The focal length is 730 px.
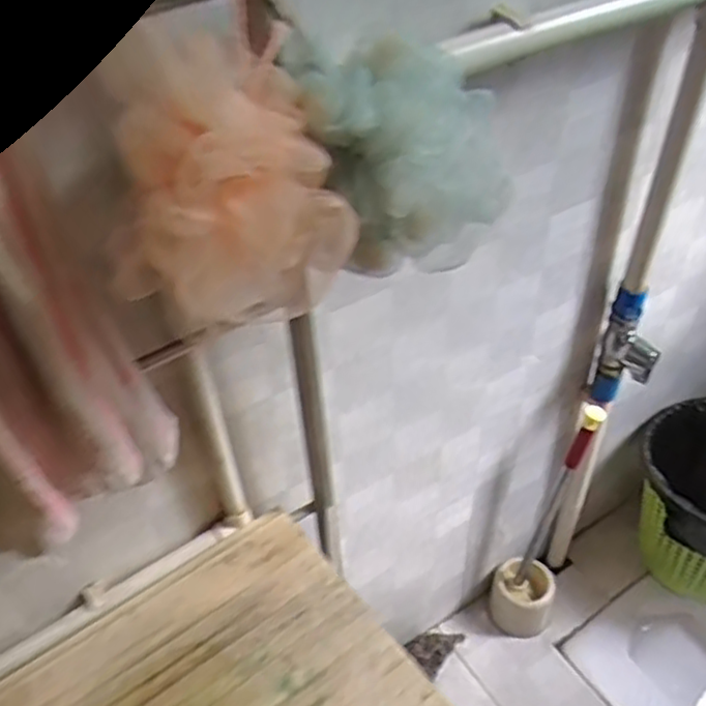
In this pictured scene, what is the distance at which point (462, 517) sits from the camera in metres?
1.191

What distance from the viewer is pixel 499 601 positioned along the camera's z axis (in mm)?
1380

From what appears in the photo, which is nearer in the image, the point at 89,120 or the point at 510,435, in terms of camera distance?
the point at 89,120

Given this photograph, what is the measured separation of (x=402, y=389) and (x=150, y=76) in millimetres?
551

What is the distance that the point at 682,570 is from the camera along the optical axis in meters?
1.399

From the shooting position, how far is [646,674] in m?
1.338

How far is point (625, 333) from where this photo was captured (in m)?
1.059

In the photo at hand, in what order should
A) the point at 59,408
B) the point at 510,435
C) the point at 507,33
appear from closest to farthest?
the point at 59,408 → the point at 507,33 → the point at 510,435

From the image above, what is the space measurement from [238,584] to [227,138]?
50.0 cm

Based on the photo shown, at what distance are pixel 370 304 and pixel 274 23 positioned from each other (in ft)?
1.058

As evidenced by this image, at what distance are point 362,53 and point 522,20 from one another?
183mm

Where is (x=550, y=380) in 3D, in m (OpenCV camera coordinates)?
(0.292, 0.041, 1.084)

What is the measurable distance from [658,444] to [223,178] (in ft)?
3.708

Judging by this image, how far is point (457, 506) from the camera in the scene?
1163 mm

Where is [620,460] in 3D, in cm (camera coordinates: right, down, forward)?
(53.1, 21.3, 145.5)

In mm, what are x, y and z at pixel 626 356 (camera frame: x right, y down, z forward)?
(404, 5, 1082)

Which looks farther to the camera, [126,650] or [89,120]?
[126,650]

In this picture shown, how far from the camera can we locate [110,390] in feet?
1.801

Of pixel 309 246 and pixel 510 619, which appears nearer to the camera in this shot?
pixel 309 246

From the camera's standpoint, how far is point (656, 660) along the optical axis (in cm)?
134.9

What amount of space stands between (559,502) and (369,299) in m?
0.697

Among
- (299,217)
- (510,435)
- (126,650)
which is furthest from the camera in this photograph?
(510,435)

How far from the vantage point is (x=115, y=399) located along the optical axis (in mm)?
555
